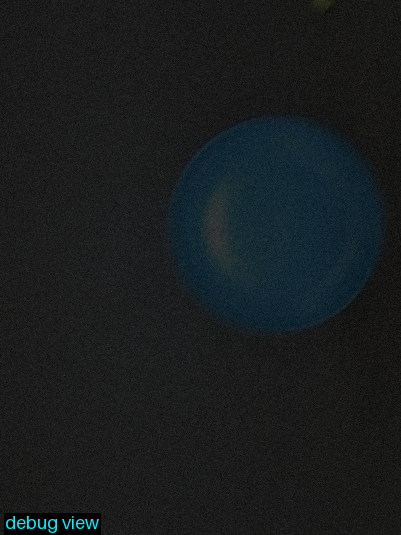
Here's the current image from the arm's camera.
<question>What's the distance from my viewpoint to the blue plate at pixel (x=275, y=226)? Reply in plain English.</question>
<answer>21.5 in.</answer>
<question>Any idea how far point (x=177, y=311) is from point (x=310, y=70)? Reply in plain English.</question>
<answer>Around 10.4 in, point to point.</answer>
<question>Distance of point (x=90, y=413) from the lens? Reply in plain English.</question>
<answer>I'd say 22.1 in.</answer>
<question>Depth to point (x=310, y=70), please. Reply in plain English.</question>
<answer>It's about 21.7 in away.</answer>
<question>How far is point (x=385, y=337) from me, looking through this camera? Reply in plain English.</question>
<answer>Its depth is about 21.7 in.</answer>
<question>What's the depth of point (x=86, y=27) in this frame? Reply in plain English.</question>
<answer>About 21.9 in from the camera.</answer>
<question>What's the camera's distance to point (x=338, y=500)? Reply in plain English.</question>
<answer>That's 21.8 in.</answer>
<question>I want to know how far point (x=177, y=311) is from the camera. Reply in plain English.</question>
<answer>It's 21.9 in away.</answer>
